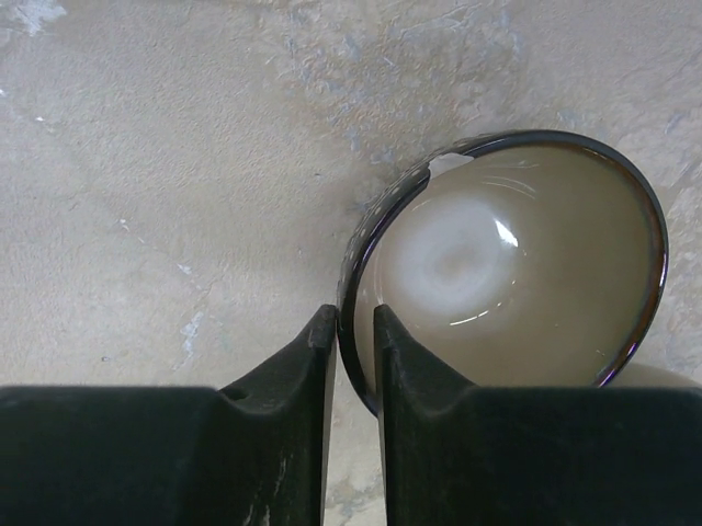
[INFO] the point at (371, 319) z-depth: 0.16 m
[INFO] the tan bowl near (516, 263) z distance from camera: 0.18 m
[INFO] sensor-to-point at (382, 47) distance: 0.15 m
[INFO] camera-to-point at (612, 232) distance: 0.15 m
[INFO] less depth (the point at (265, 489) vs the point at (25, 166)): The point at (265, 489)
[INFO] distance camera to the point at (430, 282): 0.18 m
